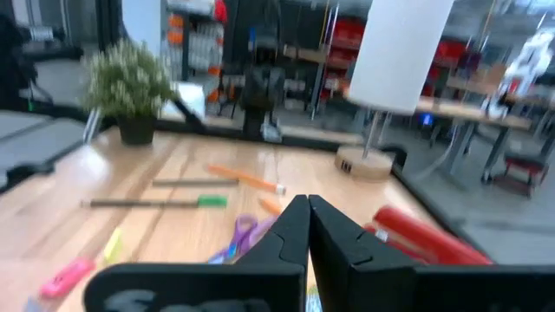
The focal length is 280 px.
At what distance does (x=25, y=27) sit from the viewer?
2.334 feet

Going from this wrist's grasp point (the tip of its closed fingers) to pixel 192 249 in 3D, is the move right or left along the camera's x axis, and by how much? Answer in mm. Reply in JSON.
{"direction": "left", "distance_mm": 128}

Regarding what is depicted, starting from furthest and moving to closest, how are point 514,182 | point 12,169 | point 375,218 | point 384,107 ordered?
point 514,182
point 384,107
point 12,169
point 375,218

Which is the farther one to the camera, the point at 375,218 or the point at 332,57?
the point at 332,57

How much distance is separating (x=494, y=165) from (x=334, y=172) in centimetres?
333.4

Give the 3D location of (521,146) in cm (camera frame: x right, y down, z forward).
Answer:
(272.7, -11.2, 313.5)

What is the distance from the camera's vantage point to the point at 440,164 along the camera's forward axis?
3256 mm

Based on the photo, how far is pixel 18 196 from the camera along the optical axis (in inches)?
16.39

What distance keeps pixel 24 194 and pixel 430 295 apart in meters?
0.560

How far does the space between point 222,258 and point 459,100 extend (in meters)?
4.037

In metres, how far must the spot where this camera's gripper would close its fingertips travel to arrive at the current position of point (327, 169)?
0.589

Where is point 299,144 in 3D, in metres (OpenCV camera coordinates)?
(0.055, -0.035, 0.784)

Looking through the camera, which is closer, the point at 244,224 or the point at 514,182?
the point at 244,224

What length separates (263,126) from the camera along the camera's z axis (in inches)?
30.86

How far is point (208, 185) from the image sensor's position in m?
0.528

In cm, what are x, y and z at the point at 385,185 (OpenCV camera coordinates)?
(24.6, 6.6, 65.4)

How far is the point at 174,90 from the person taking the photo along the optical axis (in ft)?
2.023

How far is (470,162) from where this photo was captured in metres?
3.595

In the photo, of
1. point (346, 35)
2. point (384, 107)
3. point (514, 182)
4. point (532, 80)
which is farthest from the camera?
point (346, 35)

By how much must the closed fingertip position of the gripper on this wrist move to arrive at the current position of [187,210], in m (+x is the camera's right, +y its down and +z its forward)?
(-0.158, 0.067, 0.341)

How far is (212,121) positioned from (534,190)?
3720 mm

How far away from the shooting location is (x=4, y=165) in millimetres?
486

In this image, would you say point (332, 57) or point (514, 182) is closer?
point (514, 182)

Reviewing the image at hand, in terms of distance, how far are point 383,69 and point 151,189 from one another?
20.18 inches

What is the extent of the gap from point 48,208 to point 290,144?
0.537m

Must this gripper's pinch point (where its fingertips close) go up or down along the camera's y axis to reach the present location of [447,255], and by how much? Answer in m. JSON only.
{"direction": "down", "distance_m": 0.116}

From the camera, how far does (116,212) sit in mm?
416
